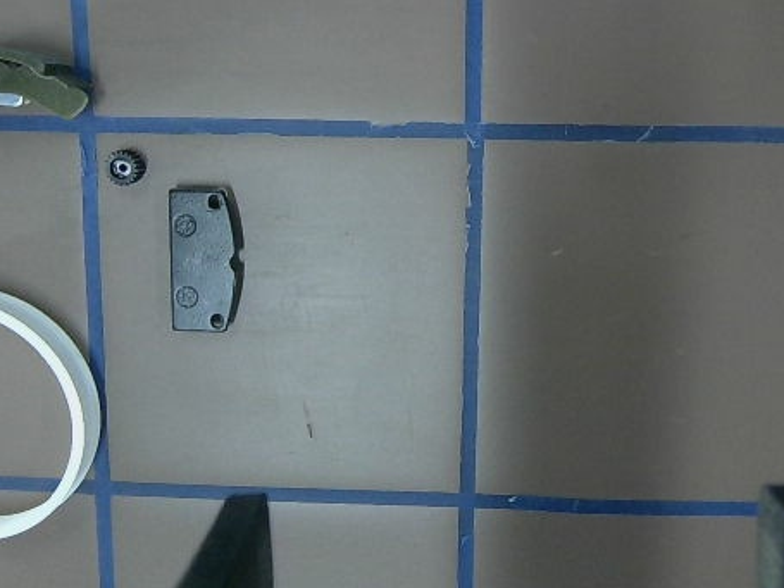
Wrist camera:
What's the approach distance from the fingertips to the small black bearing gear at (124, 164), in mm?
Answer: about 337 millimeters
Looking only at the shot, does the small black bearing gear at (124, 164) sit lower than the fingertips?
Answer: no
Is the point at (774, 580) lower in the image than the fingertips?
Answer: yes
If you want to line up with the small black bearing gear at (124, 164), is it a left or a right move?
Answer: left
